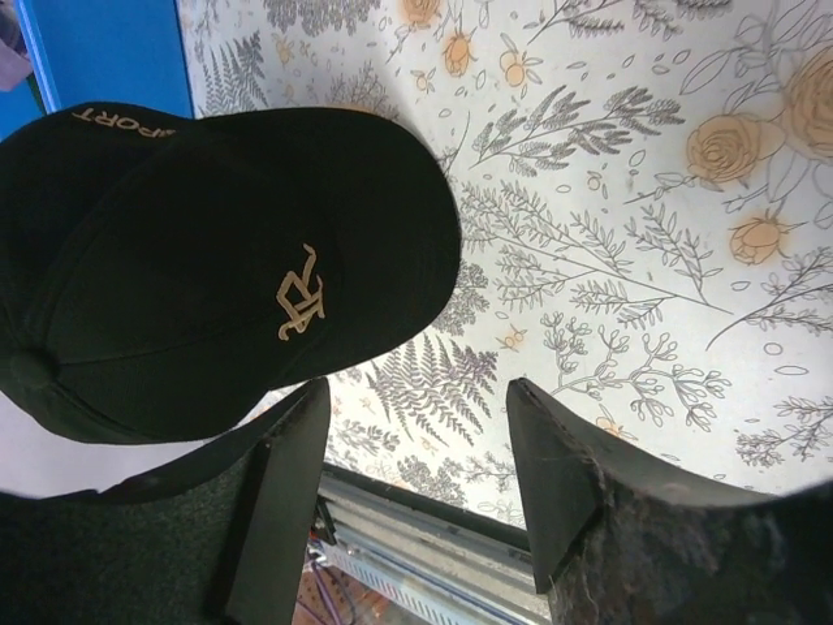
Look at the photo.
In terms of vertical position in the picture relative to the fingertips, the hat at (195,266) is further up.
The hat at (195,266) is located 12.5 cm from the end effector's fingertips.
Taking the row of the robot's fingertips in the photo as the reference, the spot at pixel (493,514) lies below it.
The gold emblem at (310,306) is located 13.1 cm from the end effector's fingertips.
